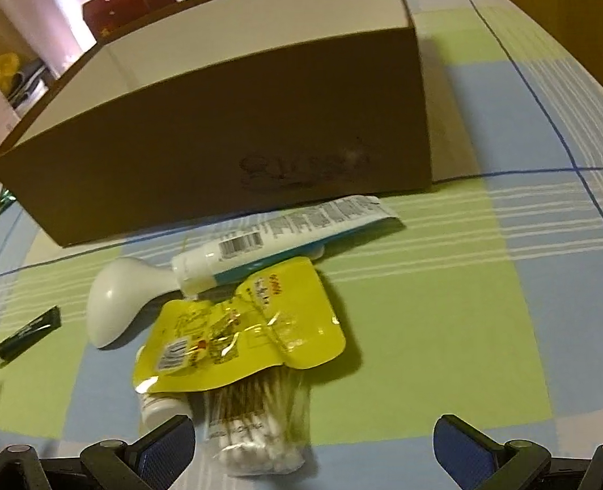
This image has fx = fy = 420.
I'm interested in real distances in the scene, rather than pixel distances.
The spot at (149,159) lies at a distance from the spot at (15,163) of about 4.9 inches.
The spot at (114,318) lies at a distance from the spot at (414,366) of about 7.6 inches.
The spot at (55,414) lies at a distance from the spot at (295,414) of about 7.1 inches.
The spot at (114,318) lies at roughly 10.3 inches from the camera.
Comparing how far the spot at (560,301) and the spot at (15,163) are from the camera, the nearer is the spot at (560,301).
